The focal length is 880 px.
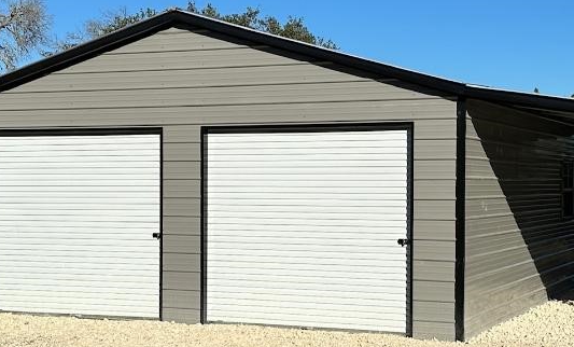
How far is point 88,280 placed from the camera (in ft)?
33.2

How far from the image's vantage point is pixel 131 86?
9.94 meters

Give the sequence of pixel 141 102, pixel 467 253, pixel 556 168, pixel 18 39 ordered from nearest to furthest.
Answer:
pixel 467 253 → pixel 141 102 → pixel 556 168 → pixel 18 39

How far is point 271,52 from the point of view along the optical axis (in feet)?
30.4

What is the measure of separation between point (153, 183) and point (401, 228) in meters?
2.87

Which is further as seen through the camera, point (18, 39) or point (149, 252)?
point (18, 39)

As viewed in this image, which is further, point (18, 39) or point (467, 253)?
point (18, 39)

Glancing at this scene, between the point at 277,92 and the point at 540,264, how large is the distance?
13.9ft

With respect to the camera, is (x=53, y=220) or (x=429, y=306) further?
(x=53, y=220)

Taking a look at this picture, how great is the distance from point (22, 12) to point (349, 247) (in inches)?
636

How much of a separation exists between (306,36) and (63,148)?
20.3 meters

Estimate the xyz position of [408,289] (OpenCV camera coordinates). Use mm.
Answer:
(1194, 1139, 8512)

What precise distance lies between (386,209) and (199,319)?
2372mm

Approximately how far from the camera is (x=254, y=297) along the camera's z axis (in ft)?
30.5

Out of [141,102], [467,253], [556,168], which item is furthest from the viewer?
[556,168]

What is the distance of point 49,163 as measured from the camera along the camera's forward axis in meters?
10.4

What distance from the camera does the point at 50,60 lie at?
1025 cm

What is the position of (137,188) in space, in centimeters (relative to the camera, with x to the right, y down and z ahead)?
(-162, 17, 989)

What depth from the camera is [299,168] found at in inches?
360

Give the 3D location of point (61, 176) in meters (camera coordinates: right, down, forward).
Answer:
(-2.53, 0.04, 10.35)

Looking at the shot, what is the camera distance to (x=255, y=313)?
9.28 metres

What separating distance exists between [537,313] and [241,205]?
147 inches

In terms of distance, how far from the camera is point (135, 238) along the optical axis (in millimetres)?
9861
